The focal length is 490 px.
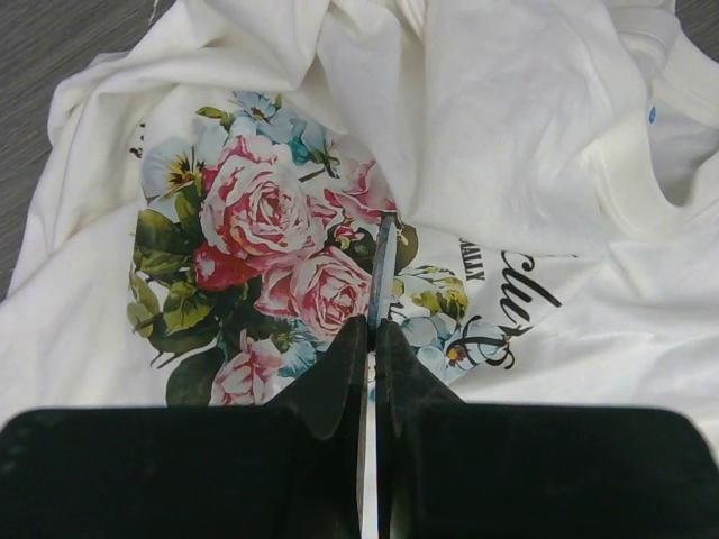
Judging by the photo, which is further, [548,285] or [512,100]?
[548,285]

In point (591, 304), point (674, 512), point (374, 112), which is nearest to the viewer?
point (674, 512)

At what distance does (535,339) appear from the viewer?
0.285m

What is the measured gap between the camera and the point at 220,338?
0.269 metres

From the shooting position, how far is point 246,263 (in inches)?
10.99

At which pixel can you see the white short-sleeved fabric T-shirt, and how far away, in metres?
(633, 282), 0.272 metres

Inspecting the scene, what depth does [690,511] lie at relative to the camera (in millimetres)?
28

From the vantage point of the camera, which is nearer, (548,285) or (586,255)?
(586,255)

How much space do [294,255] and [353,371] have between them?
194mm

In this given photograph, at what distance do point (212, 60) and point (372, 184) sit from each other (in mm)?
94

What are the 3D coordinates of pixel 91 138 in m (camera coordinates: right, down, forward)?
(-0.134, -0.066, 0.246)

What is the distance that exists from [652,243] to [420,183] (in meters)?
0.174

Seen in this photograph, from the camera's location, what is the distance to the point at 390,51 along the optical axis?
19.5cm

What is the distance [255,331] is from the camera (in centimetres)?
29.2

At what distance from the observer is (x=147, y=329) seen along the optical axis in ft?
0.825

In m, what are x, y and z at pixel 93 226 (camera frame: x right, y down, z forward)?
(-0.145, -0.024, 0.270)

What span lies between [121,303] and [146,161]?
0.090m

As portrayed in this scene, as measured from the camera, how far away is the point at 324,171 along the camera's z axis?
25.2 cm
